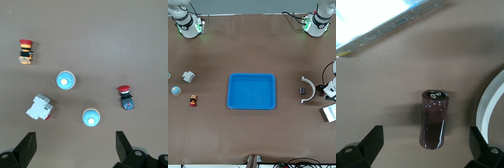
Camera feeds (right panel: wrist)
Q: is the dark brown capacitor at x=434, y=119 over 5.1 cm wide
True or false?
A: false
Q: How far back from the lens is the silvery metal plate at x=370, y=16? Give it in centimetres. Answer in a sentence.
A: The distance between the lens and the silvery metal plate at x=370, y=16 is 11.8 cm.
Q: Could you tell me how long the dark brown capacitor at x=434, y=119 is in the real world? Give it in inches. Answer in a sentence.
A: The length of the dark brown capacitor at x=434, y=119 is about 2.6 in.
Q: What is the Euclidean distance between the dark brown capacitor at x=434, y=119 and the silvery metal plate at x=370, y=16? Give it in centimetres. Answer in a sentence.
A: Measured in 3D, the distance from the dark brown capacitor at x=434, y=119 to the silvery metal plate at x=370, y=16 is 11.3 cm.
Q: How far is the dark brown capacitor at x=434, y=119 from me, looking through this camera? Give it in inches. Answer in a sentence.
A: From the lens, the dark brown capacitor at x=434, y=119 is about 6.1 in away.
